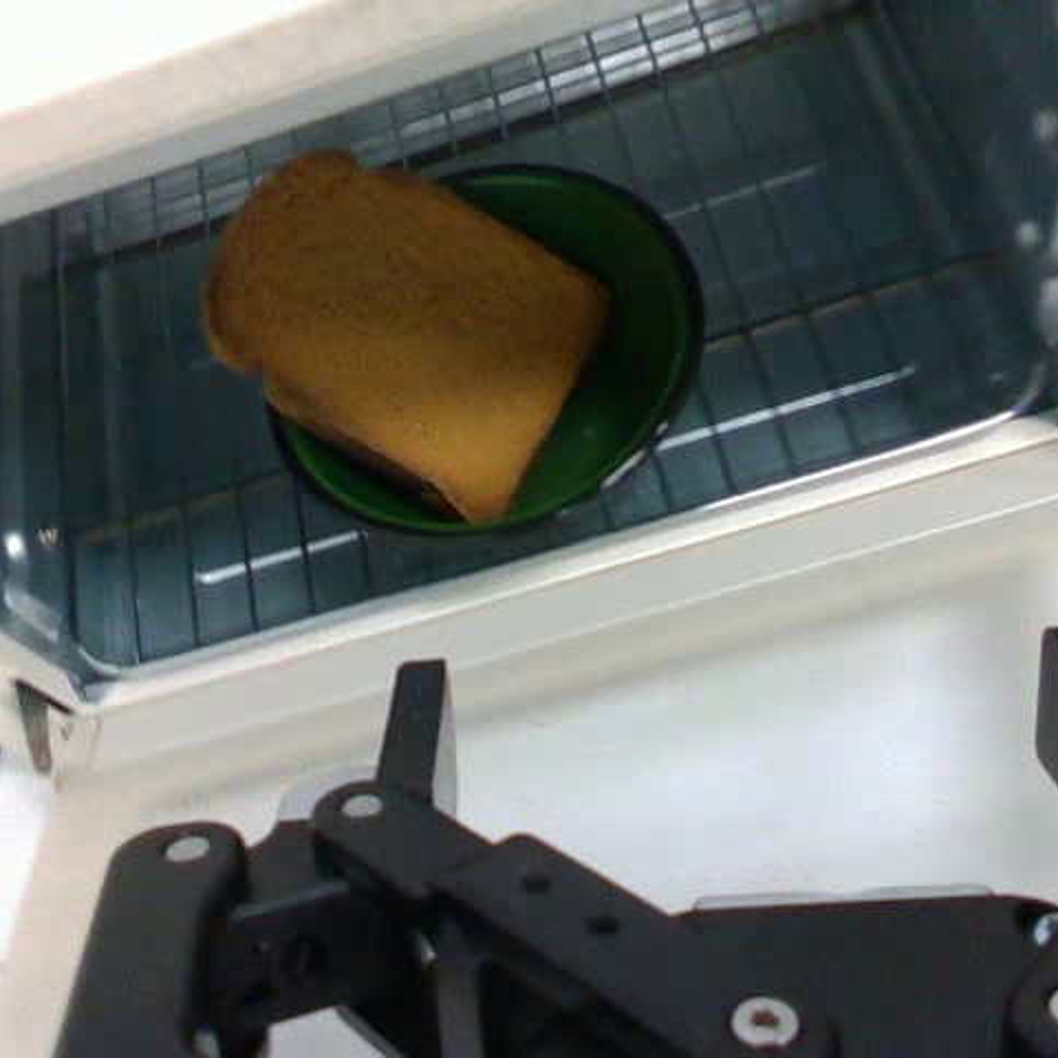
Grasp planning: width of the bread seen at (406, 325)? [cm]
14 cm
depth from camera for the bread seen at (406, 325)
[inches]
20 in
